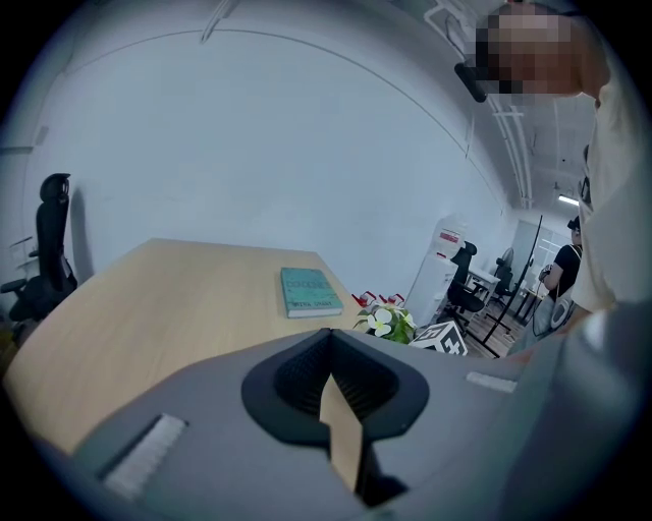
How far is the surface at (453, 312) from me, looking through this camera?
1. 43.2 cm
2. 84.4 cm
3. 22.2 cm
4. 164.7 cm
4
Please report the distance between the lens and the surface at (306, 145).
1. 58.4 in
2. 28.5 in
2
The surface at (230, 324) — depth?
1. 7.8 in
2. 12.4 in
2
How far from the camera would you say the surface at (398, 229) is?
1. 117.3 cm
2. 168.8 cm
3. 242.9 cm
1
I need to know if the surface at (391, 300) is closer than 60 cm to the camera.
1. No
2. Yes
1
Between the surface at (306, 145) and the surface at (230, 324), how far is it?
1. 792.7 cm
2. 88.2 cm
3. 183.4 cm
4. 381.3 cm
2
